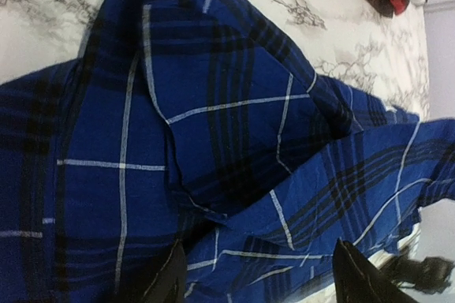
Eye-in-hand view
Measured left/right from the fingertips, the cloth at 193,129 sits 4cm to the left.
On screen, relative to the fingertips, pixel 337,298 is lower.
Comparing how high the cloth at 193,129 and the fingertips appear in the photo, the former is higher.
